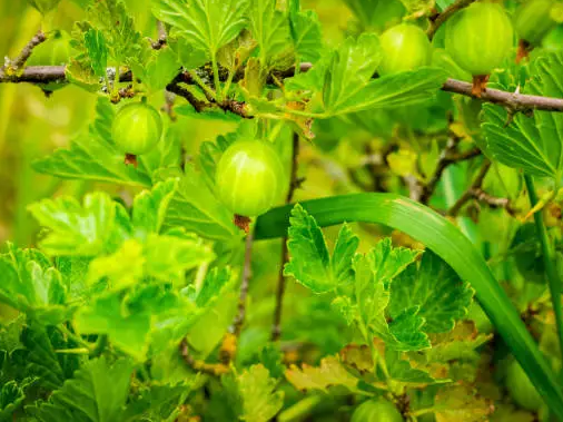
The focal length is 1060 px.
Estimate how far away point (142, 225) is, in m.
0.20
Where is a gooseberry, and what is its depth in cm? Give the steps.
Location: (249, 177)
Endpoints: (247, 216), (253, 139)
Apparent size = sqrt((253 - 247)^2 + (216 - 139)^2) = 77 px
True size ≈ 1.6 cm
Depth = focal length * true size / apparent size = 1060 * 1.6 / 77 = 22.0 cm
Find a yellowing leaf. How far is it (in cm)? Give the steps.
Location: (323, 376)
Endpoints: (285, 374), (358, 380)
Apparent size = sqrt((358 - 285)^2 + (380 - 374)^2) = 73 px
True size ≈ 1.8 cm
Depth = focal length * true size / apparent size = 1060 * 1.8 / 73 = 26.1 cm
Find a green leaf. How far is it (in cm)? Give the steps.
Location: (359, 84)
Endpoints: (289, 80), (443, 84)
Apparent size = sqrt((443 - 289)^2 + (84 - 80)^2) = 154 px
True size ≈ 3.2 cm
Depth = focal length * true size / apparent size = 1060 * 3.2 / 154 = 22.0 cm
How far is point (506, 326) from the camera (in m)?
0.25
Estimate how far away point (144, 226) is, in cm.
19.8
